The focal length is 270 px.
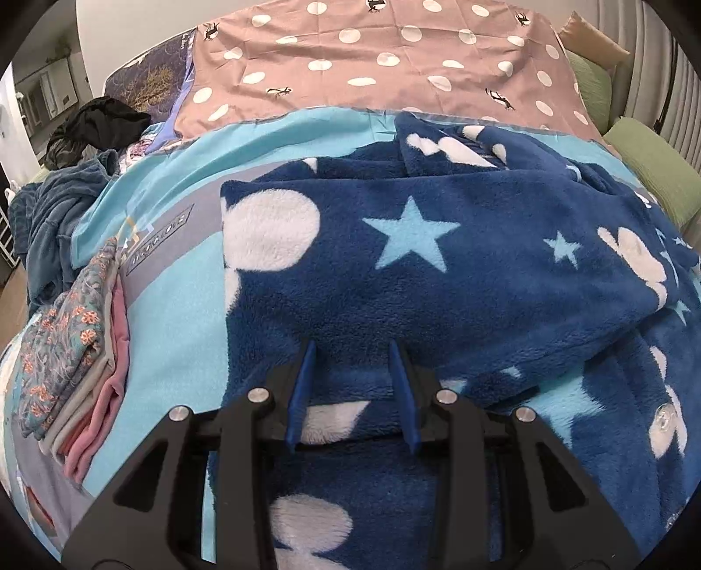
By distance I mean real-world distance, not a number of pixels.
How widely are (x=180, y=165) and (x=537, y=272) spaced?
0.566 m

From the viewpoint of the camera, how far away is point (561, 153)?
1.463ft

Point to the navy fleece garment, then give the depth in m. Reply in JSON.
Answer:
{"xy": [394, 272], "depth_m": 0.129}

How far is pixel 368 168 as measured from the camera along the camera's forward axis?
7.07 inches

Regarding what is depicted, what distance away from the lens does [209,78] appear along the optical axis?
24.59 inches

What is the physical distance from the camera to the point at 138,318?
209 mm

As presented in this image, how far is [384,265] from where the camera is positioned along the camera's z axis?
131 millimetres

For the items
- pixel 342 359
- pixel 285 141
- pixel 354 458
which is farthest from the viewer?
pixel 285 141

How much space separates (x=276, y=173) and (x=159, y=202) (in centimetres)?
35.1

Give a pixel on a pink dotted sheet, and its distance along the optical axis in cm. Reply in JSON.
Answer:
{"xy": [372, 69], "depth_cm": 56.9}

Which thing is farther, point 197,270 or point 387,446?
point 197,270

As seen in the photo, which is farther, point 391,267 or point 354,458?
point 391,267

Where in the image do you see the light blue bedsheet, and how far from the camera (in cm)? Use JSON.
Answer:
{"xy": [175, 341], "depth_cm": 15.3}

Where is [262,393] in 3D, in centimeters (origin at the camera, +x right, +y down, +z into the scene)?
(-2.8, 3.6, 7.6)

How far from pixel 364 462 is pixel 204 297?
148 millimetres

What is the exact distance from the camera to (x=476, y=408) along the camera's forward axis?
0.067 meters

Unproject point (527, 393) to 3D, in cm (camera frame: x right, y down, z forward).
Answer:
(7.7, 5.0, 9.1)

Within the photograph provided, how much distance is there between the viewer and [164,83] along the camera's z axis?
2.040 feet

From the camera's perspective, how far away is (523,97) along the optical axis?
567 mm

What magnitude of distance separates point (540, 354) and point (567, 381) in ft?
0.081
